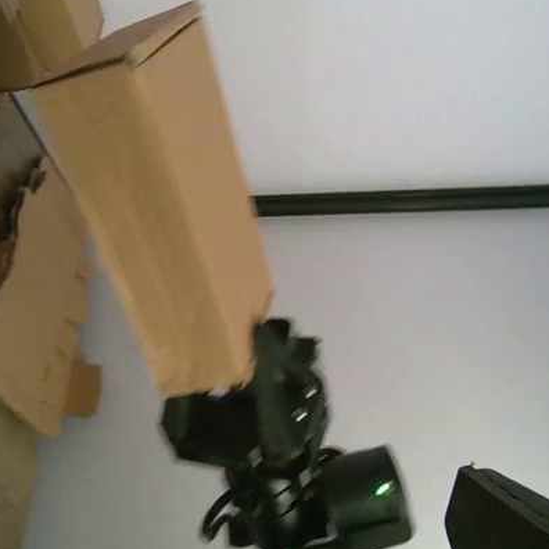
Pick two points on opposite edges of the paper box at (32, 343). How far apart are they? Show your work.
Actual span ≈ 31.9 cm
Edges: (18, 201), (42, 433)
Apparent span = √((42 - 18)² + (433 - 201)²) = 233 px
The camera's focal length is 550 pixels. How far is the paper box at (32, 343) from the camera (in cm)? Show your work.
Depth = focal length × actual span / apparent span = 550 × 31.9 / 233 = 75.3 cm
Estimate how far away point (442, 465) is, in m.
0.762
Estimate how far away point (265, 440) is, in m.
0.331
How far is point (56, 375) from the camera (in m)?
0.832
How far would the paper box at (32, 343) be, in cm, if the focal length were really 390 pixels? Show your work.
Depth = focal length × actual span / apparent span = 390 × 31.9 / 233 = 53.4 cm
